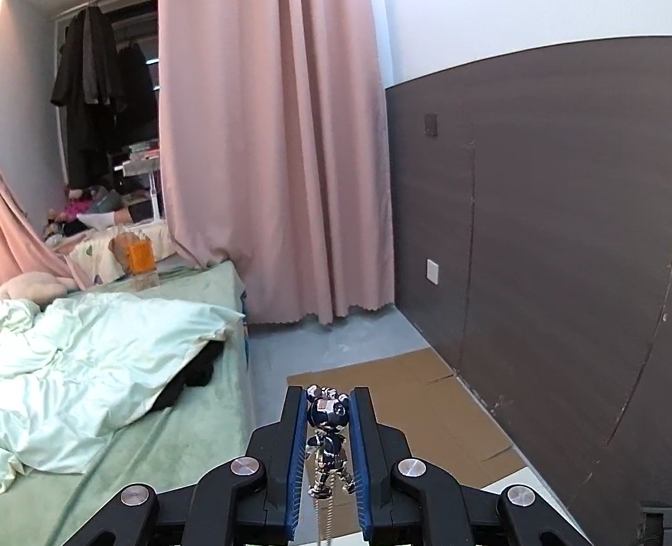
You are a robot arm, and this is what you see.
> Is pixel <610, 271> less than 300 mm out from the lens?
No.
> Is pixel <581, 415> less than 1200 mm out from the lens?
Yes.
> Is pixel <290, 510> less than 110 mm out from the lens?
Yes.
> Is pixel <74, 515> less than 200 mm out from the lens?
No.
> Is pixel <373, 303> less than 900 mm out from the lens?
No.
